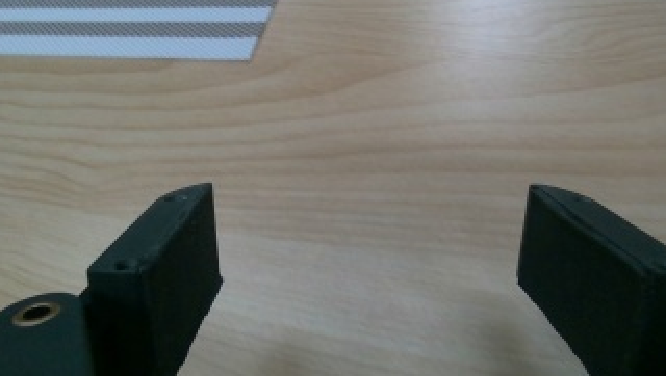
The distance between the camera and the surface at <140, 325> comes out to 67mm.
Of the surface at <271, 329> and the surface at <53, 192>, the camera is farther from the surface at <53, 192>.
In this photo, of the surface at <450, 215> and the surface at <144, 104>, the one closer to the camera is the surface at <450, 215>.
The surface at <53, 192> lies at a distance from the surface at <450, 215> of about 140mm.
